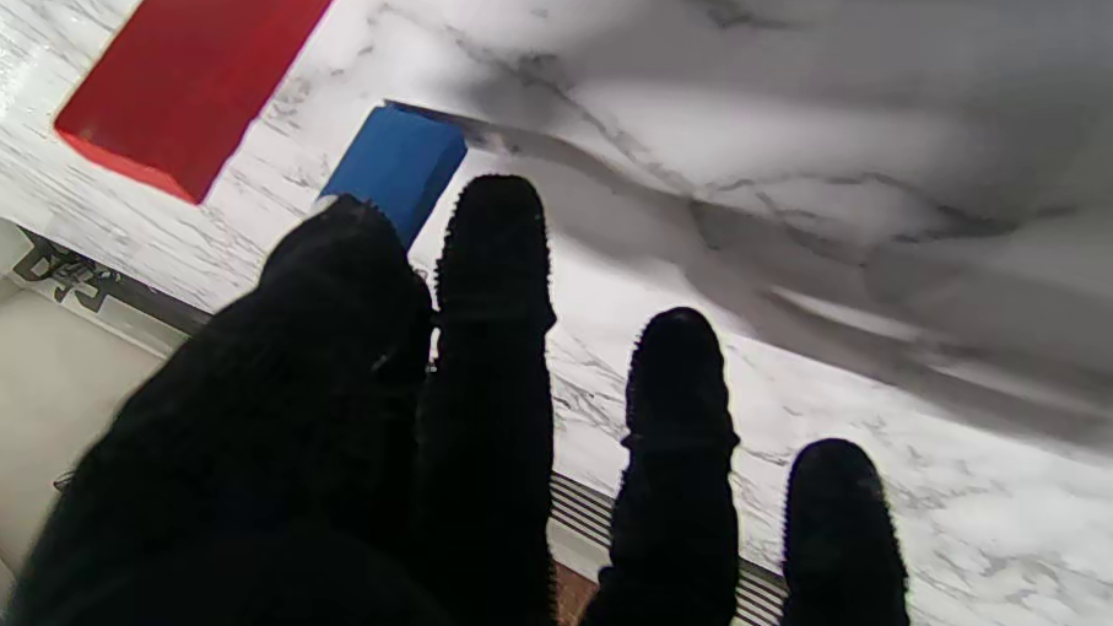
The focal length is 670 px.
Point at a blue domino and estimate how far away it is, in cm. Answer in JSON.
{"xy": [403, 158], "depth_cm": 11.9}
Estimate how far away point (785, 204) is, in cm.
9.9
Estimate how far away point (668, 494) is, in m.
0.133
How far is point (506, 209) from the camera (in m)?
0.110
